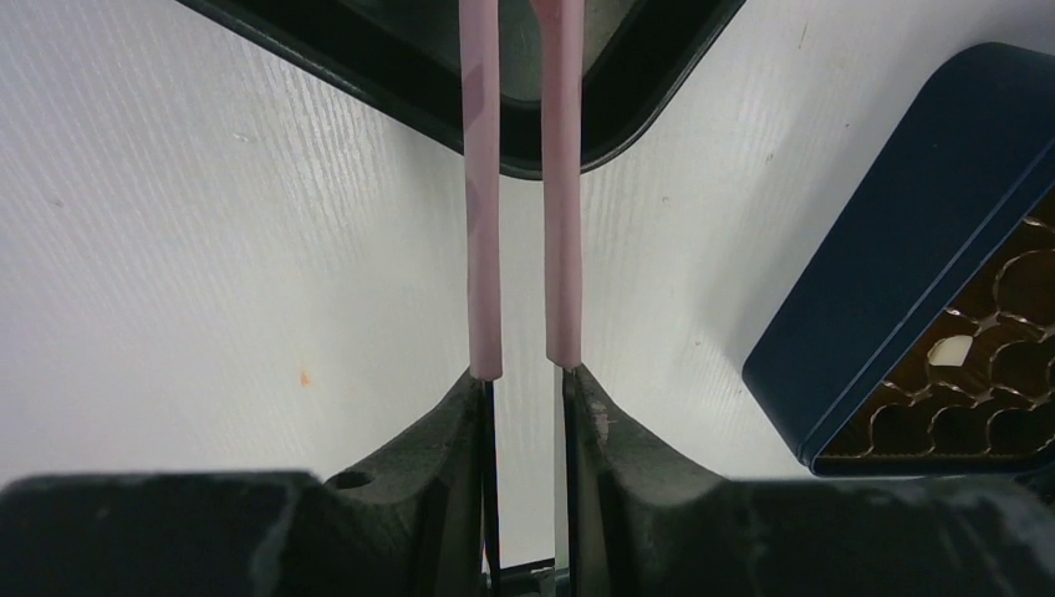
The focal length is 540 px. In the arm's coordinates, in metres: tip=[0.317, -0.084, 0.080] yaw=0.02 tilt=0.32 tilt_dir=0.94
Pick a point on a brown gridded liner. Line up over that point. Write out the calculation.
Brown gridded liner: at (972, 411)
Where the gripper would land: (493, 240)
Gap right in the image ~ 0.244 m
Gap up in the image ~ -0.113 m
Image right, in the arm's axes = (cos(yaw), sin(yaw)) = (cos(0.02), sin(0.02)) = (1.000, 0.020)
Image up, in the arm's axes = (-sin(yaw), cos(yaw)) = (-0.020, 1.000)
Move = gap right * image right + gap up * image up = 0.244 * (1.000, 0.020) + (-0.113) * (-0.020, 1.000) = (0.246, -0.108) m
New position = tip + move = (0.317, -0.084) + (0.246, -0.108) = (0.563, -0.192) m
Length of the move = sqrt(0.246**2 + (-0.108)**2) = 0.269 m
Already lined up (within 0.02 m)? 0.269 >= 0.02, so no
